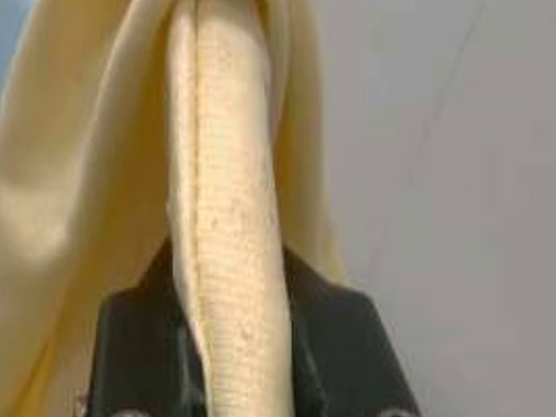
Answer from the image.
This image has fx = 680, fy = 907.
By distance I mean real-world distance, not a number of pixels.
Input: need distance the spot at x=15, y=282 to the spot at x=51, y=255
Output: 0.5 inches
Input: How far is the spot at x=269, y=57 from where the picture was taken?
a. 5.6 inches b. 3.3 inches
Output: a. 5.6 inches
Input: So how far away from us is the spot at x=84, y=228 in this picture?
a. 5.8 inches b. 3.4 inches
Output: a. 5.8 inches
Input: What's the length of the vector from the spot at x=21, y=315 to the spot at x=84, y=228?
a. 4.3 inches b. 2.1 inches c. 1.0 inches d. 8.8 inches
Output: c. 1.0 inches
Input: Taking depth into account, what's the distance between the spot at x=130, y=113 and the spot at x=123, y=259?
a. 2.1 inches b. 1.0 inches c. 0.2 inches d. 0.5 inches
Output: b. 1.0 inches
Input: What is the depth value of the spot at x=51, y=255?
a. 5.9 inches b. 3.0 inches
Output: a. 5.9 inches
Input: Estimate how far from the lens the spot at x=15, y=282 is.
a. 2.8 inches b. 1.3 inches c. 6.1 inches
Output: c. 6.1 inches
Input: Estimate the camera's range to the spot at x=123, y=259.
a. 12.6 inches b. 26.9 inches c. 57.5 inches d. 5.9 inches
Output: d. 5.9 inches
